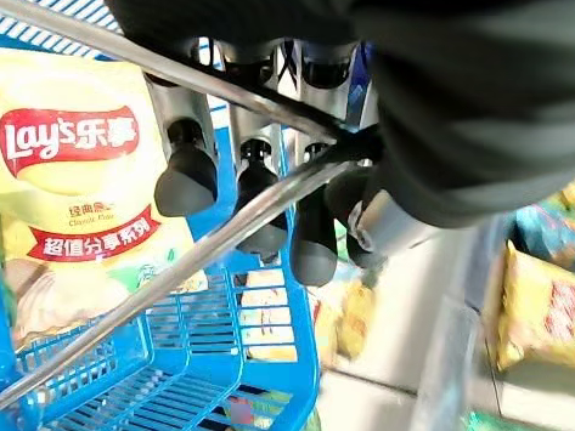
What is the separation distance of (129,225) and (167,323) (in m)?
0.204

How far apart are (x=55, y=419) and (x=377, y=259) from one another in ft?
1.106

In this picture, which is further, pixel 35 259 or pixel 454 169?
pixel 35 259

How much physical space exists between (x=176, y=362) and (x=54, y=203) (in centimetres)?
26.8

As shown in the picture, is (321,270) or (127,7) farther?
(321,270)

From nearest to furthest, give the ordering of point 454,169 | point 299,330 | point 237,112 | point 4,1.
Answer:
point 454,169, point 4,1, point 237,112, point 299,330

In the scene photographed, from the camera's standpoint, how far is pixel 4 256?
205mm

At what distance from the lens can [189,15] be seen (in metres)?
0.078

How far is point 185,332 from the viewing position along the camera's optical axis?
42.1cm

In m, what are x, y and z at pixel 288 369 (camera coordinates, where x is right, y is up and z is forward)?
(0.001, -0.162, 0.385)

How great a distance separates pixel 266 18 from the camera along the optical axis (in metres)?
0.075

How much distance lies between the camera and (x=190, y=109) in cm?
12.3

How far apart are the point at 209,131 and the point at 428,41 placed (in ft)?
0.301

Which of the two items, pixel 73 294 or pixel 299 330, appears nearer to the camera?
pixel 73 294

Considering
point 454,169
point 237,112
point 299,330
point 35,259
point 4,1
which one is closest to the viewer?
point 454,169

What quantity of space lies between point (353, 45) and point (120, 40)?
57 millimetres

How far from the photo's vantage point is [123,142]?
0.255 m

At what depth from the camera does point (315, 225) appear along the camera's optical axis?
14.0 centimetres

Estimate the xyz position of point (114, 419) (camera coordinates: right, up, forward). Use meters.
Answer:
(-0.150, -0.178, 0.308)

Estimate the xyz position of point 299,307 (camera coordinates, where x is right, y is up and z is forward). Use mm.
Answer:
(12, -92, 371)

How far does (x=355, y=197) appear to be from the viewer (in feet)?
0.405

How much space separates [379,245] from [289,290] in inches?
10.82

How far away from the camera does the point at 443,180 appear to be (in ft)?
0.236
